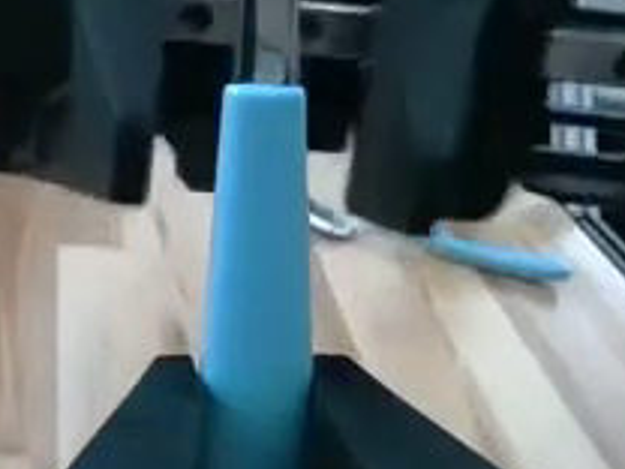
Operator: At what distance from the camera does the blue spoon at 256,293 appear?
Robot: 10.0 centimetres.
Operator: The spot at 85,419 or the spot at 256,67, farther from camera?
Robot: The spot at 85,419.
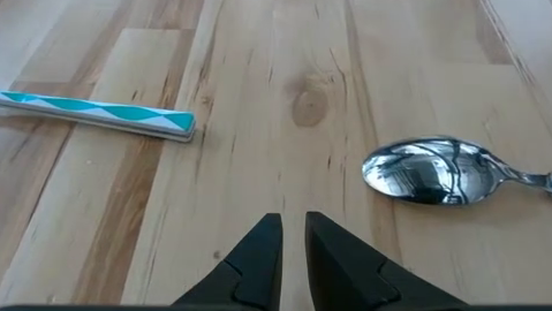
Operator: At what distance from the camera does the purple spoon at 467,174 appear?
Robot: 15.1 centimetres.
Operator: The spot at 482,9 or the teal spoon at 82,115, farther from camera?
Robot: The spot at 482,9.
